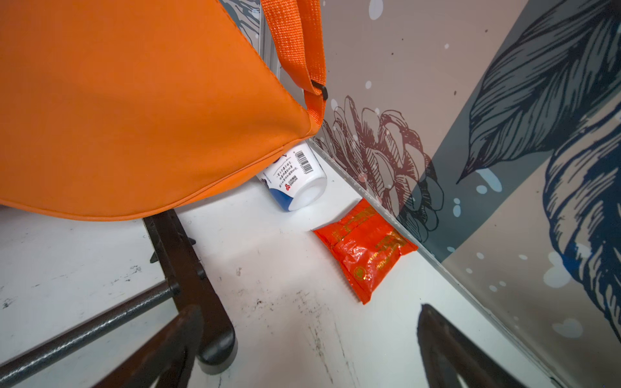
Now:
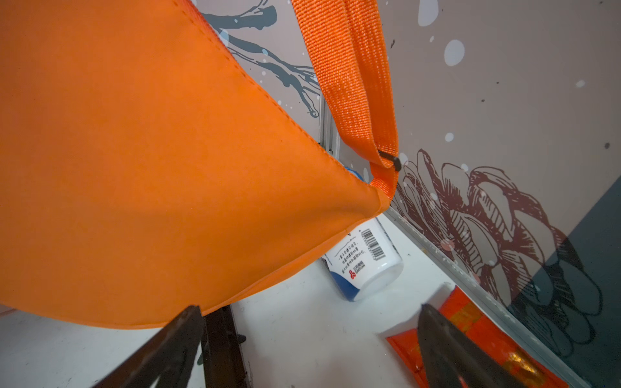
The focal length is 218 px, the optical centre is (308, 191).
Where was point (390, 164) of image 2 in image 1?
[319, 92]
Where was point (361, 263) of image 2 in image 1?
[294, 177]
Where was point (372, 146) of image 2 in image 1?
[305, 73]
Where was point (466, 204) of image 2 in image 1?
[376, 142]
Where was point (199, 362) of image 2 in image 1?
[153, 259]
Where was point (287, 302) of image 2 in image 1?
[232, 215]
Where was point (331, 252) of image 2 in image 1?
[270, 171]
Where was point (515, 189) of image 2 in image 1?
[407, 127]
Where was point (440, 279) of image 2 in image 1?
[354, 196]
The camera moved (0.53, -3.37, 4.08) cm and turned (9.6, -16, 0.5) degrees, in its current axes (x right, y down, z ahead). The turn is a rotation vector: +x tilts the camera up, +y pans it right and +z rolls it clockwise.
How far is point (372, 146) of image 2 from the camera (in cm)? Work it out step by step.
Match in image 1: (305, 73)
Lens distortion: small, but non-square pixels can throw off triangulation
Depth ~ 14.6 cm
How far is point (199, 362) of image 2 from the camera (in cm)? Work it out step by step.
Match in image 1: (153, 259)
Lens distortion: small, but non-square pixels can throw off triangulation
Depth ~ 17.5 cm
